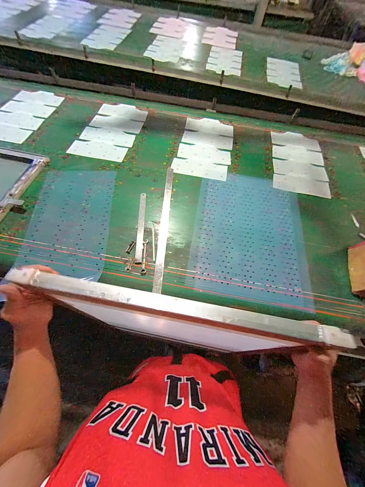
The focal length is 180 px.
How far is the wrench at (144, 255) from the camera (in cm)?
68.2
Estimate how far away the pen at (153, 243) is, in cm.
71.2
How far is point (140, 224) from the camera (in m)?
0.74
